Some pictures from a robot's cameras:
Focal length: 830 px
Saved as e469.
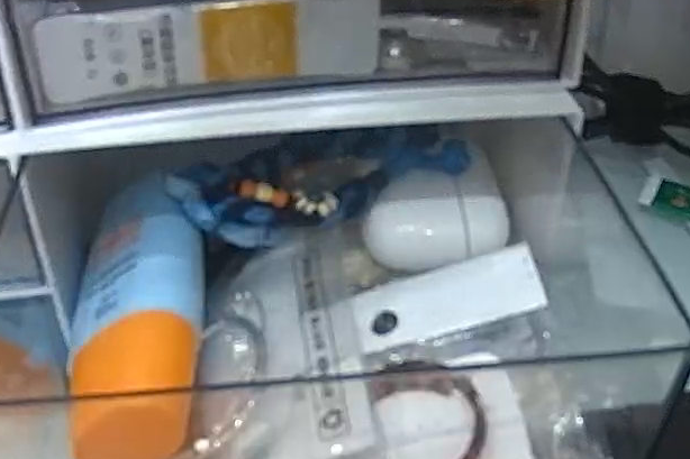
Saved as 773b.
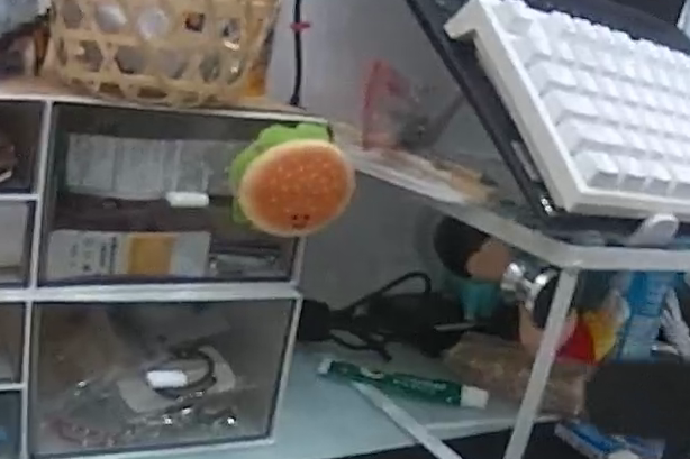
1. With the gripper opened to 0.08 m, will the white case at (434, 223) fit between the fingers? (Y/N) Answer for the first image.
Y
